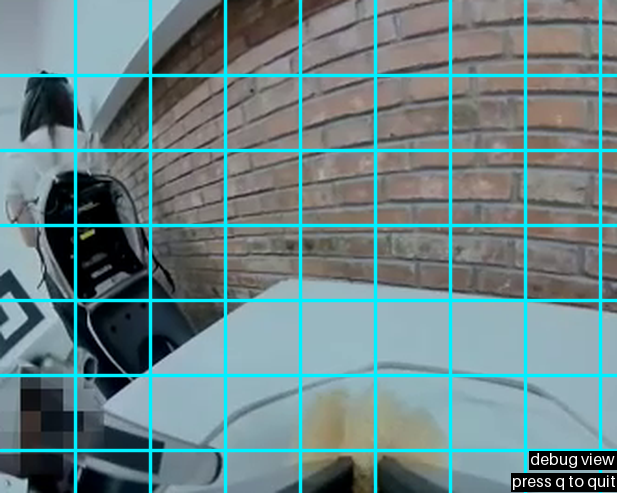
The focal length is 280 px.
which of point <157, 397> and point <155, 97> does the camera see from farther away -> Point <155, 97>
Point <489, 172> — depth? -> 16.9 in
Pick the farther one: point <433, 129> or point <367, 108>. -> Point <367, 108>
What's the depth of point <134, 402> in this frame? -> 13.5 in
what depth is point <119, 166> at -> 57.0 in
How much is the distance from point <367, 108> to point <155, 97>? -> 35.1 in
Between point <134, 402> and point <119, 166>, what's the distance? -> 58.5 in
